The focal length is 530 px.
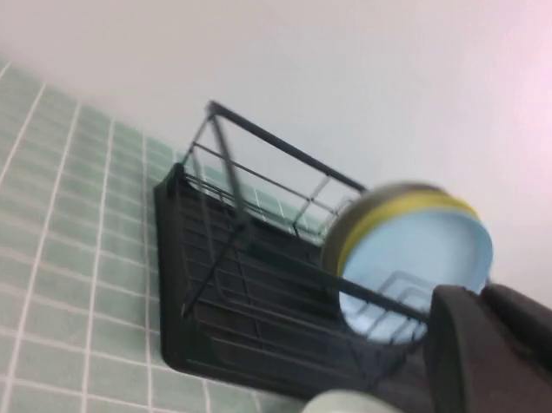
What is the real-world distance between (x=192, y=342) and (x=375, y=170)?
1.667 feet

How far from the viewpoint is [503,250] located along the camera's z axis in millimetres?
973

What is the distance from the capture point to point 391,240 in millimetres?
593

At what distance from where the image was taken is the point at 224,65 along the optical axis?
757 millimetres

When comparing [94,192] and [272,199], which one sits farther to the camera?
[272,199]

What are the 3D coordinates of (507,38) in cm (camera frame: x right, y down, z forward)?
(33.4, -24.4, 77.6)

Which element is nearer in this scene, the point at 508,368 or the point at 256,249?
the point at 508,368

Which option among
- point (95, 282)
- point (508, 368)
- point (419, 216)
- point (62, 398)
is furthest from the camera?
point (419, 216)

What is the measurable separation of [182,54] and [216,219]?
9.74 inches

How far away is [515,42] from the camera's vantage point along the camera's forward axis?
0.779 m

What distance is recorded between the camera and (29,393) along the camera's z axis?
13.96 inches

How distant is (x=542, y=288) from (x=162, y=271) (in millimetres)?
803

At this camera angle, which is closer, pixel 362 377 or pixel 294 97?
pixel 362 377

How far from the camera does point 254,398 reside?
454 millimetres

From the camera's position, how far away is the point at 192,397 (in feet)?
1.382

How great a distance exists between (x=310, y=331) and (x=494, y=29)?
51.4 cm

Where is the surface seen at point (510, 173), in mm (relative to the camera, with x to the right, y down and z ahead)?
(391, -54, 891)

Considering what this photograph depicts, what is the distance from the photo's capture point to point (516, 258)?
38.80 inches

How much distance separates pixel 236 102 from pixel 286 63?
0.092 metres

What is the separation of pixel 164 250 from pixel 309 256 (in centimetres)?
24.4

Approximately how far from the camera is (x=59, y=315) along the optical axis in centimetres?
42.5

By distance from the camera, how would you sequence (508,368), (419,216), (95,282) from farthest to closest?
(419,216), (95,282), (508,368)

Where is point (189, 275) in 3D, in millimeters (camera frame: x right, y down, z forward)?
(-86, 69, 522)
